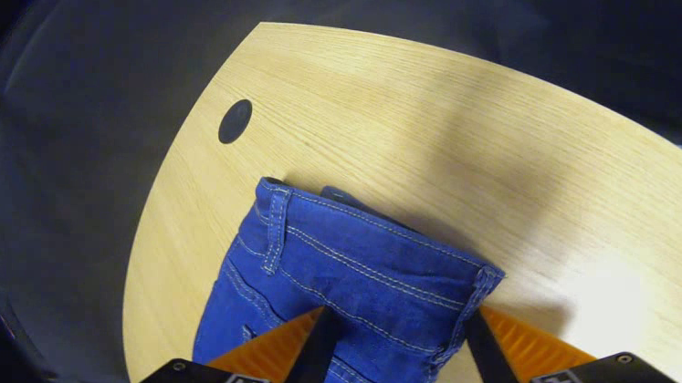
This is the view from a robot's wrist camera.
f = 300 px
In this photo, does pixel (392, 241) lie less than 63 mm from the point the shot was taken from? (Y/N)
N
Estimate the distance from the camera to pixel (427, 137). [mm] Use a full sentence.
As far as I can tell, pixel (427, 137) is 189 mm from the camera.
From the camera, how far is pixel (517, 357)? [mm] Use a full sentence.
The depth of pixel (517, 357) is 74 mm.
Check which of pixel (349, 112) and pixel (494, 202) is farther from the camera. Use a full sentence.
Between pixel (349, 112) and pixel (494, 202), the more distant from the lens is pixel (349, 112).
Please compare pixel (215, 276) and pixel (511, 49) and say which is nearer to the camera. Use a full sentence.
Of pixel (215, 276) and pixel (511, 49), the shallower in depth is pixel (215, 276).
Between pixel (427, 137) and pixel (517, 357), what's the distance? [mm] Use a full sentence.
In the real scene, pixel (427, 137) and pixel (517, 357) are separated by 159 mm, point to point.
